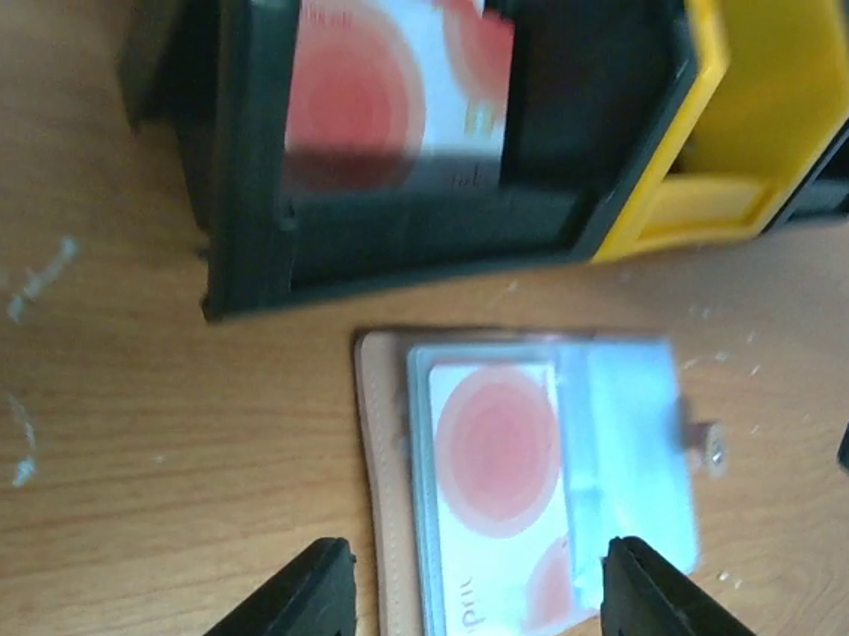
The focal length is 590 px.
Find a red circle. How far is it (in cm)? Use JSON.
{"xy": [497, 430], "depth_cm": 18.2}
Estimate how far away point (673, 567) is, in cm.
7.9
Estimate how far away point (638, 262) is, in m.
0.26
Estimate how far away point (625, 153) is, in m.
0.17
